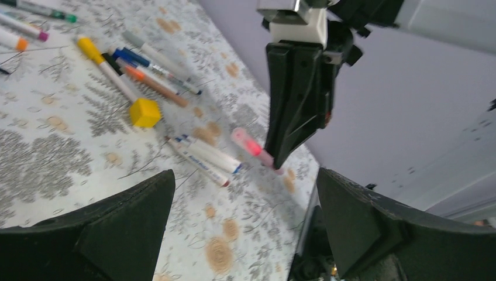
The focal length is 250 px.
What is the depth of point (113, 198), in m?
0.096
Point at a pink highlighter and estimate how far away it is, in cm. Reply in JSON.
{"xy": [241, 139], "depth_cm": 21.9}
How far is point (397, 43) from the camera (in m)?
0.596
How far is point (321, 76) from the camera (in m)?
0.273
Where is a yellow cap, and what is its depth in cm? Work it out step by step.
Position in the image: (143, 109)
Endpoints: (129, 112), (159, 112)
Apparent size = 159 − 129 = 30 px
Actual size ≈ 3.6 cm
Distance = focal length × actual size ÷ apparent size = 250 × 3.6 ÷ 30 = 30.0 cm
